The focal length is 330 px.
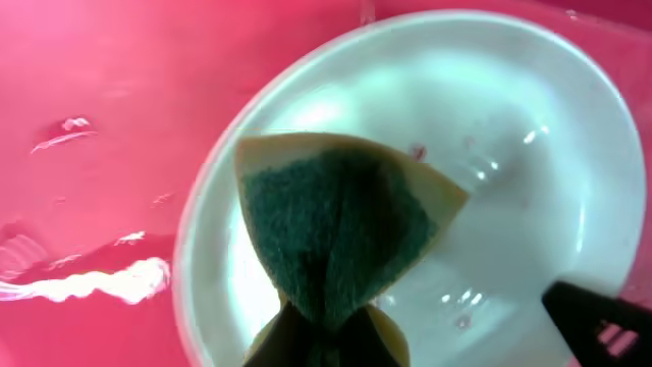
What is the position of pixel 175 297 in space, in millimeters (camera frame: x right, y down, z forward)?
(-64, 48, 139)

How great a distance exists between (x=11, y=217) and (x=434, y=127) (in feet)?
0.538

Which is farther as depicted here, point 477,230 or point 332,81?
point 477,230

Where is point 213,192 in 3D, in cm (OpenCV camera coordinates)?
(-4.4, 0.3, 12.8)

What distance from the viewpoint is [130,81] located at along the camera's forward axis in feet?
0.374

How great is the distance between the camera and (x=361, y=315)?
0.070m

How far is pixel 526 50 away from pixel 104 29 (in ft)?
0.505

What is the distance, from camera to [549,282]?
0.166 metres

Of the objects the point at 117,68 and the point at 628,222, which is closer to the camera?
the point at 117,68

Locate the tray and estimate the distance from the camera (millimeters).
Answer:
[102, 83], 113 millimeters

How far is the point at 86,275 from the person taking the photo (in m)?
0.131

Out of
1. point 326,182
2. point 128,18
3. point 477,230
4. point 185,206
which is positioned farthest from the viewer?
point 477,230

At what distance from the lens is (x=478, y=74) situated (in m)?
0.131

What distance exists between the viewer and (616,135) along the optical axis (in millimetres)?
147

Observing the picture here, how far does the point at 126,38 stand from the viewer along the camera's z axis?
11.0 cm

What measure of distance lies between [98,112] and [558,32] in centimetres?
17.8

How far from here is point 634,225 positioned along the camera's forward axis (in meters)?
0.161

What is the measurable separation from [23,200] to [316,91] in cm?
11.4
